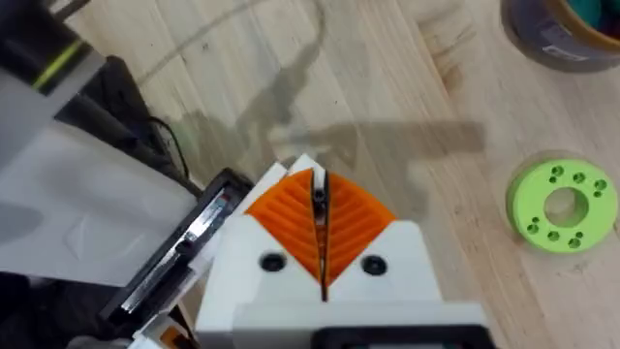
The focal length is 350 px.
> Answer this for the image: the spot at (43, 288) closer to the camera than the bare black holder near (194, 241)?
No
